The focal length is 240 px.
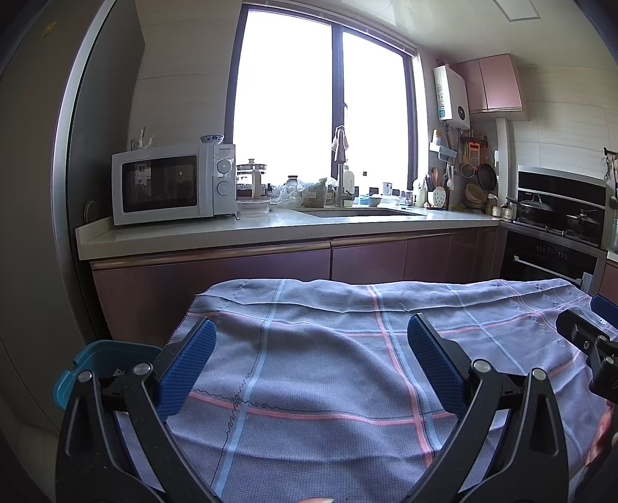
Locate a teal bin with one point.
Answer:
(102, 358)

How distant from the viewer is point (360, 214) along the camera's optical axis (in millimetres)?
1265

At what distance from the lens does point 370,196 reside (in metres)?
1.38

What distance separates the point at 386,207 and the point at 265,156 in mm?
759

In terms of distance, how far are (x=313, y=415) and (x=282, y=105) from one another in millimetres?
1433

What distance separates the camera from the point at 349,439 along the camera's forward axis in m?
0.15

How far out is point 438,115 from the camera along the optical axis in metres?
1.55

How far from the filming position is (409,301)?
381 mm

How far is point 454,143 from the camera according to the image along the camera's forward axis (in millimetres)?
1670

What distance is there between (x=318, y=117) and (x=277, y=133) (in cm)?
29.2

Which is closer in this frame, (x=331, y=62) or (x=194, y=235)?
(x=194, y=235)

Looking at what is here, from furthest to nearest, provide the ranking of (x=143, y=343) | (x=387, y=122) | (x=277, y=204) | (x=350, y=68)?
1. (x=387, y=122)
2. (x=350, y=68)
3. (x=277, y=204)
4. (x=143, y=343)

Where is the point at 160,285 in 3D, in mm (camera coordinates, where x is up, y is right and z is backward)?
(-94, -393, -518)

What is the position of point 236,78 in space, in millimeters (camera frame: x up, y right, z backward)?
(940, -423, -1024)

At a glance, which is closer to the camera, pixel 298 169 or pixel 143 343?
pixel 143 343

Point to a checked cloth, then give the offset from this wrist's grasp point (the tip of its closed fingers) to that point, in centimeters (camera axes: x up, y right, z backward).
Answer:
(328, 372), offset (-9.9, 1.7, -10.6)

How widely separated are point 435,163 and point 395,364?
1800mm

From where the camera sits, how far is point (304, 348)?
273 mm

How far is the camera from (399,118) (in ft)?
5.23
